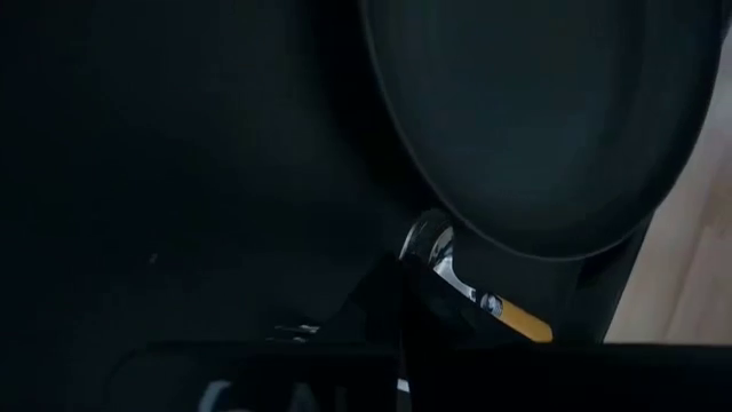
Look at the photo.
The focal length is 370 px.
1. Which sits closer to the camera, the spot at pixel <105, 86> or the spot at pixel <477, 117>, in this frame? Reply in plain English.
The spot at pixel <105, 86> and the spot at pixel <477, 117> differ in depth, and the closer of them is the spot at pixel <105, 86>.
2. Which sits closer to the camera, the spot at pixel <503, 104> or the spot at pixel <153, 93>, in this frame? Reply in plain English.
The spot at pixel <503, 104> and the spot at pixel <153, 93> differ in depth, and the closer of them is the spot at pixel <153, 93>.
3. Which sits closer to the camera, the spot at pixel <655, 334> or the spot at pixel <653, 62>, in this frame? Reply in plain English.
The spot at pixel <655, 334> and the spot at pixel <653, 62> differ in depth, and the closer of them is the spot at pixel <653, 62>.
